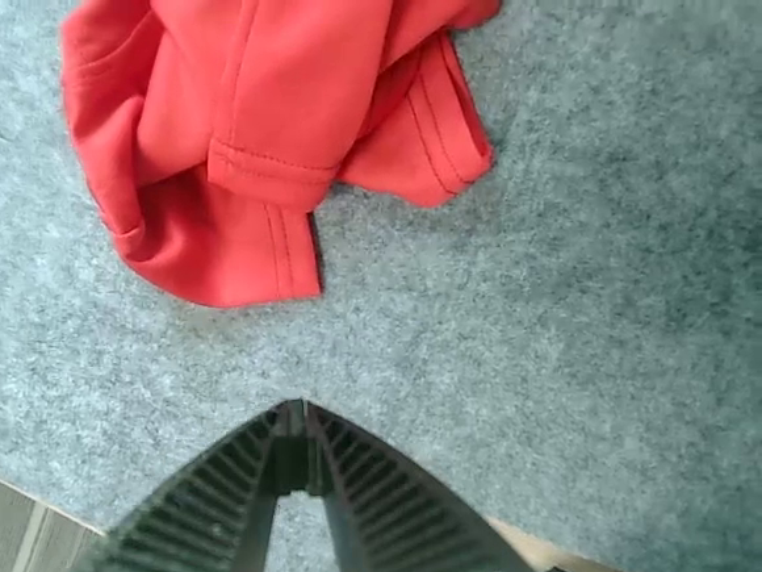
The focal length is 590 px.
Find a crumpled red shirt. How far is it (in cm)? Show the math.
Location: (251, 119)
Endpoints: (76, 153), (492, 153)
Size in pixels = 492 - 76 = 416 px
Real size ≈ 15.1 cm
Distance from the camera = focal length · real size / size in pixels = 590 · 15.1 / 416 = 21.4 cm
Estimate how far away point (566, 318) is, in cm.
23.7
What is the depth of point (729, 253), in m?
0.225
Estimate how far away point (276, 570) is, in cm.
27.6
